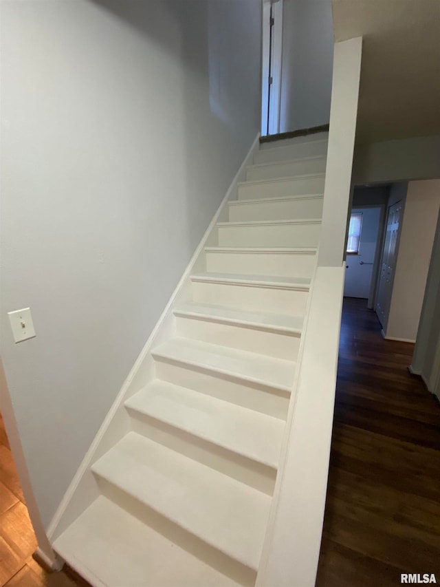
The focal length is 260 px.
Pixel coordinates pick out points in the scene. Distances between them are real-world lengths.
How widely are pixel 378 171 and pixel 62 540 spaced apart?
344 centimetres

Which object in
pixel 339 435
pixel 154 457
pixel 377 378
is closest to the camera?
pixel 154 457

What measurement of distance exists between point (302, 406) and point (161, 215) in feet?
4.33

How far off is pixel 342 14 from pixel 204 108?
116 centimetres

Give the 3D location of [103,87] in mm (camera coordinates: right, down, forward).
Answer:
(-545, -961, 1204)

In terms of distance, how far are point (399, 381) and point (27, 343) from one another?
3.14m

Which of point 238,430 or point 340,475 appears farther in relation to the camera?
point 340,475

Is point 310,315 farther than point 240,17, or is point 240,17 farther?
point 240,17

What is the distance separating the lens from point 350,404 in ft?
7.47

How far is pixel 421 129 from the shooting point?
2.14 metres

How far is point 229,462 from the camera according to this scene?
118cm

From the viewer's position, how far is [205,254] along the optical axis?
2.08 m

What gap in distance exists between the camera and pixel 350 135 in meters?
1.22

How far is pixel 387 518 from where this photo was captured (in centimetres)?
138

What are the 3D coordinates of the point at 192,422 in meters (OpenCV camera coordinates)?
(-0.13, 0.64, 1.28)

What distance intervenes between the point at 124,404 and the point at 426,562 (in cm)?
162

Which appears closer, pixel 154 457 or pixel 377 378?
pixel 154 457

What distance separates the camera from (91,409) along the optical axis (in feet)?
4.16

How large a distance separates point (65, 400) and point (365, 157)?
10.1 feet

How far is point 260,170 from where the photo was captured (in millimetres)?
2549

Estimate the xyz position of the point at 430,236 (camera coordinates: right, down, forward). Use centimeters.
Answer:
(267, -72, 327)

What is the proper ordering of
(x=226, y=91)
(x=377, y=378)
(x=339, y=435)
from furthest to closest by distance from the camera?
1. (x=377, y=378)
2. (x=226, y=91)
3. (x=339, y=435)

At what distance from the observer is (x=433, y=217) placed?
3.21 m
